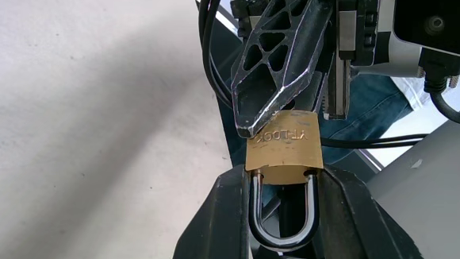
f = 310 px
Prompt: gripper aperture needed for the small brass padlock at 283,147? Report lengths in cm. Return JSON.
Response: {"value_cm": 2.3}

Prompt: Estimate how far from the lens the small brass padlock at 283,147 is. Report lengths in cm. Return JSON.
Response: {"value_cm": 9.5}

